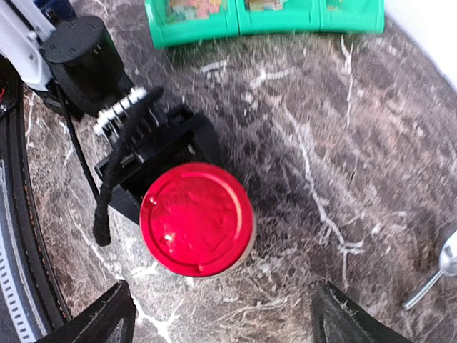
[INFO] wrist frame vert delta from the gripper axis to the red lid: up: 0.011 m
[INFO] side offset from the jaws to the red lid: left: 0.014 m
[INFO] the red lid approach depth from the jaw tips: 0.045 m
